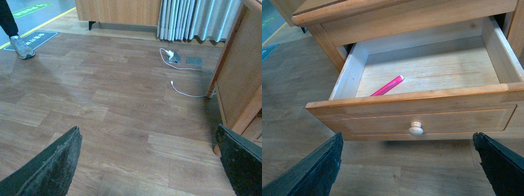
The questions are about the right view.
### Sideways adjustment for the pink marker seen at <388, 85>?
left by 0.8 inches

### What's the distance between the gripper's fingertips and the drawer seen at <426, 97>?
about 5.1 inches

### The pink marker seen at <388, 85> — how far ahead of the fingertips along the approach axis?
about 11.2 inches

